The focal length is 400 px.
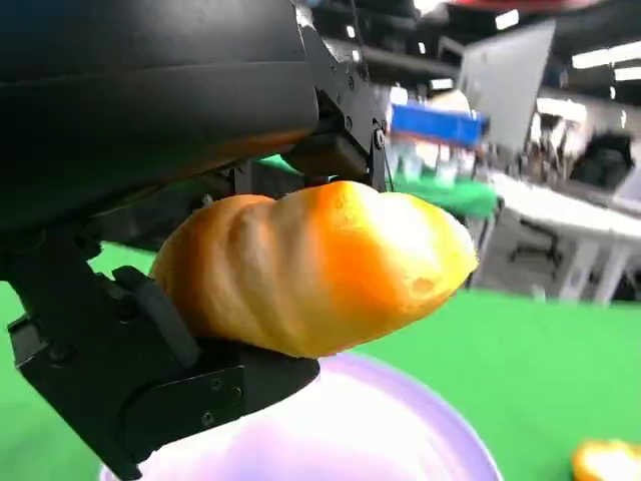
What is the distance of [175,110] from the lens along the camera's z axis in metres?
0.06

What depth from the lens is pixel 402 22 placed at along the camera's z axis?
4503mm

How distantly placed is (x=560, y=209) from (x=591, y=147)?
1933mm

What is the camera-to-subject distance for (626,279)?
2412 mm

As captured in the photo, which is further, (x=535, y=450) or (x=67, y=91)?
(x=535, y=450)

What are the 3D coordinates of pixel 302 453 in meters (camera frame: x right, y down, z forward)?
(-0.013, 0.121, 0.223)

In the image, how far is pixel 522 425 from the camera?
281 millimetres

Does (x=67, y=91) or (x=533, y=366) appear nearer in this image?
(x=67, y=91)

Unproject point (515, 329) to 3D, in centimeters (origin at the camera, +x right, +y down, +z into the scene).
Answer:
(20.9, 9.7, 43.3)

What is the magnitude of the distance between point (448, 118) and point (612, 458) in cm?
83.6

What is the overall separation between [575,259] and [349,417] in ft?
4.10

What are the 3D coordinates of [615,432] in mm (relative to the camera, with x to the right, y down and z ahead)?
(215, 142, 290)

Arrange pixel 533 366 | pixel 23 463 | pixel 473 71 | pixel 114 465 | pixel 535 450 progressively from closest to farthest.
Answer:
pixel 114 465 < pixel 23 463 < pixel 535 450 < pixel 533 366 < pixel 473 71

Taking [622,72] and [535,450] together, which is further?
[622,72]

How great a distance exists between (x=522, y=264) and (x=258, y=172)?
2260 mm

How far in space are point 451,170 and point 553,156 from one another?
131.99 inches

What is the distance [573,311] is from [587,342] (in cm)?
9.4

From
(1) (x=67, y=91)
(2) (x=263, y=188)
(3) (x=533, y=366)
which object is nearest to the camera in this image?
(1) (x=67, y=91)

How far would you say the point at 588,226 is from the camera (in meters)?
0.92

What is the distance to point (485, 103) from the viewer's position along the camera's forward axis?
4.369 feet

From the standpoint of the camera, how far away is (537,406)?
1.004 feet

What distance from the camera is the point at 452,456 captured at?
227mm

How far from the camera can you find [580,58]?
12.989 ft
